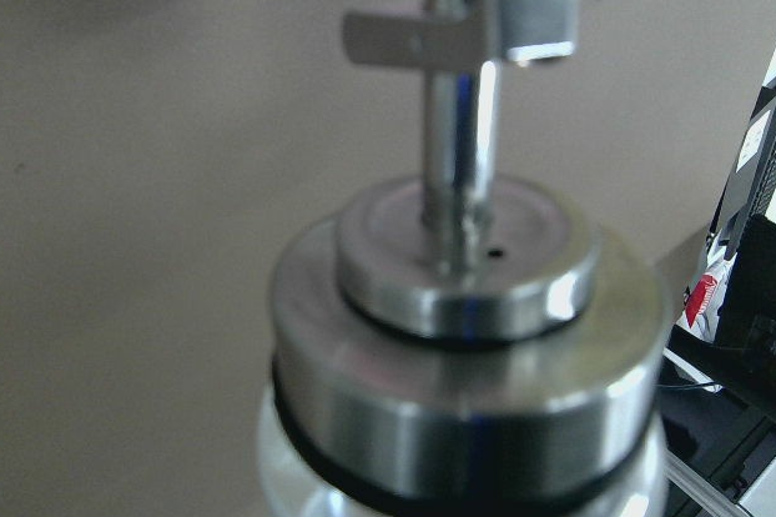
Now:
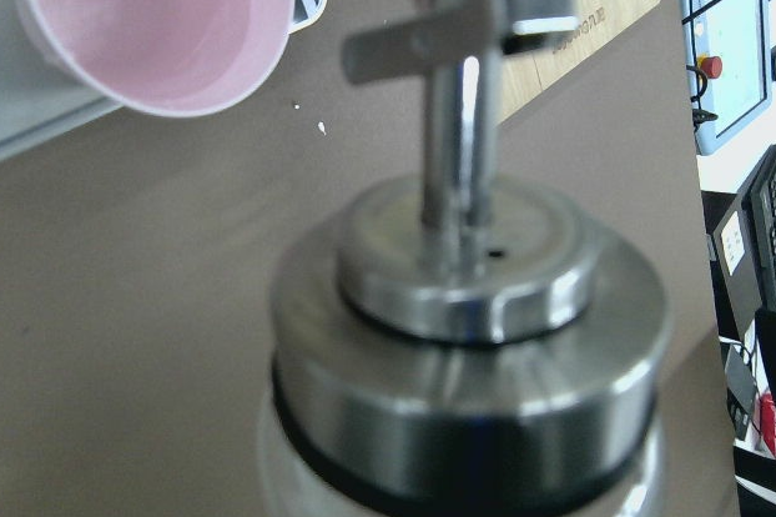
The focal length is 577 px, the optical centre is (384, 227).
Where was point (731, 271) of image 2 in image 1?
[738, 168]
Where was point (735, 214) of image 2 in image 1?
[767, 113]
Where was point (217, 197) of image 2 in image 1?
[281, 21]
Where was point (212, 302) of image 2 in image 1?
[253, 155]
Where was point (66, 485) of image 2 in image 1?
[64, 341]
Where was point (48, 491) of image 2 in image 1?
[42, 347]
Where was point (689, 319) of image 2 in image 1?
[693, 214]
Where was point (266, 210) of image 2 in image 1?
[336, 47]
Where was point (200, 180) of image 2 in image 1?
out of view
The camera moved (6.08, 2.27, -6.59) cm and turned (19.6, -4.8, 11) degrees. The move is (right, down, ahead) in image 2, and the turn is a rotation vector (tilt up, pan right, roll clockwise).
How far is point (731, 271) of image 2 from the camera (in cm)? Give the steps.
Match in image 1: (738, 168)
Lens distortion: small
Corrected for the turn = (738, 168) rotated by (-19.6, 4.8, -11) degrees = (810, 293)
Parallax in x = 810 - 731 = 79 px
Pixels from centre = 810 - 384 = 426 px
Depth = (focal length * move right - pixels from centre * move ahead) / parallax = (577 * 6.08 - 426 * (-6.59)) / 79 = (3508.16 - (-2807.34)) / 79 = 6315.5 / 79 = 79.9 cm
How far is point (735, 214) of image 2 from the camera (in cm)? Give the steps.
Match in image 1: (767, 113)
Lens distortion: small
Corrected for the turn = (767, 113) rotated by (-19.6, 4.8, -11) degrees = (816, 232)
Parallax in x = 816 - 735 = 81 px
Pixels from centre = 816 - 384 = 432 px
Depth = (focal length * move right - pixels from centre * move ahead) / parallax = (577 * 6.08 - 432 * (-6.59)) / 81 = (3508.16 - (-2846.88)) / 81 = 6355.04 / 81 = 78.5 cm
